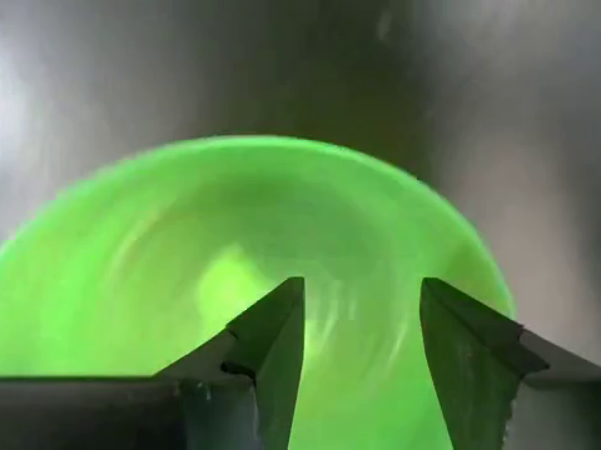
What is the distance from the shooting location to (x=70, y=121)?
5.19 inches

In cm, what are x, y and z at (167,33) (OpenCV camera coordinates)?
(-3.7, -5.3, 11.3)

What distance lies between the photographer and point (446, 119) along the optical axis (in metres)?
0.11

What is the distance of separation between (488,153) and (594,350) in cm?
9.3

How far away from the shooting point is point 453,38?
0.10m

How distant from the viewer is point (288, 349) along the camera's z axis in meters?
0.08

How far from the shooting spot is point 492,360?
0.07 meters

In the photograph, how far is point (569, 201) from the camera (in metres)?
0.12

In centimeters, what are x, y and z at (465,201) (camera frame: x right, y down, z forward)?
(5.2, -0.7, 12.5)

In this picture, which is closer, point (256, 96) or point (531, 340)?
point (531, 340)

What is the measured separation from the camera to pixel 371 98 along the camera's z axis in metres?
0.11

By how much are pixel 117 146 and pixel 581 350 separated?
0.594 feet

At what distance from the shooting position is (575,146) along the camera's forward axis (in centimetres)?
11.0

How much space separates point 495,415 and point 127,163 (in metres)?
0.12

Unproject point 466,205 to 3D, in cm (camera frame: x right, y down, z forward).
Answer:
(5.2, -0.6, 12.5)

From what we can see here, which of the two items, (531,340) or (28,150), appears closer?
(531,340)

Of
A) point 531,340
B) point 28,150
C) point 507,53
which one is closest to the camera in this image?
point 531,340

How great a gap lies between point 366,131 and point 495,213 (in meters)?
0.05

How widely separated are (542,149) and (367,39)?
0.192 ft

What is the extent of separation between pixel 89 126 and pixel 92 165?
0.01 meters

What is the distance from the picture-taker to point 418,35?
0.339 ft

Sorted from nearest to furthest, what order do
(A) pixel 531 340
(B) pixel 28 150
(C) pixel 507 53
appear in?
(A) pixel 531 340
(C) pixel 507 53
(B) pixel 28 150

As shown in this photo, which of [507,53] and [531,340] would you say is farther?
[507,53]
